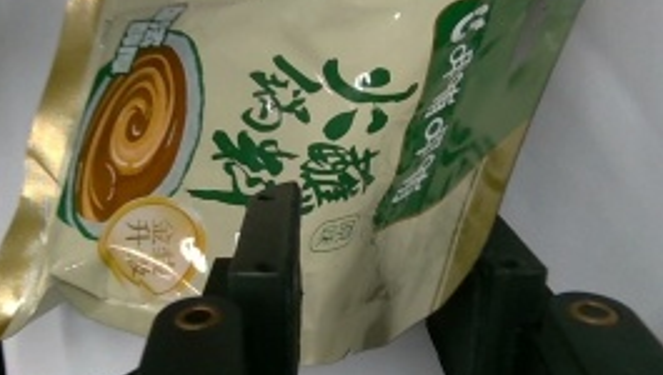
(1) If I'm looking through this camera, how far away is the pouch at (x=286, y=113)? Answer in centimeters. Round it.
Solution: 15
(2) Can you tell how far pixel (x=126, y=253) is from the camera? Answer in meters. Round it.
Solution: 0.14
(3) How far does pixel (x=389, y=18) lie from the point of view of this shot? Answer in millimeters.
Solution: 157
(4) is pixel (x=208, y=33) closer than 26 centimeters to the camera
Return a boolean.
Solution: true
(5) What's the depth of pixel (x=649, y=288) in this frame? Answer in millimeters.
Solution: 116
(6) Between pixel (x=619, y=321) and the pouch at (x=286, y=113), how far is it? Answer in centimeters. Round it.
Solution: 10
